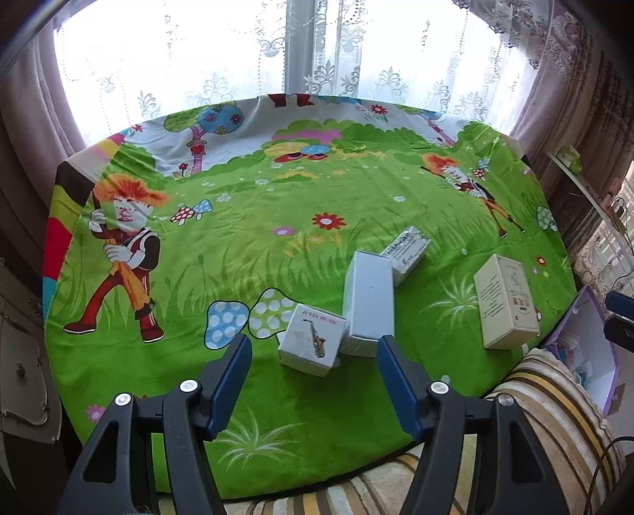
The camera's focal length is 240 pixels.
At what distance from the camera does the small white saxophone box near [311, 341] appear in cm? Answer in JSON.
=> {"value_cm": 17.0}
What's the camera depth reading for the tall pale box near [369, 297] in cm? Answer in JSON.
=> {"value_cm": 19.4}
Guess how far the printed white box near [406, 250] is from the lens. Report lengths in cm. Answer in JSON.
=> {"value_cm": 24.9}
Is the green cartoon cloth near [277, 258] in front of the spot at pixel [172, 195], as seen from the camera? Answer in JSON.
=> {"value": true}
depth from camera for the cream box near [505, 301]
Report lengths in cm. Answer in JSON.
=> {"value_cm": 19.2}
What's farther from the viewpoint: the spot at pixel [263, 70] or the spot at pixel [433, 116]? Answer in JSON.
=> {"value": "spot at pixel [433, 116]"}
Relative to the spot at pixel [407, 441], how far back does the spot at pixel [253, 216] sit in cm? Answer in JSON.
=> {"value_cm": 13.6}
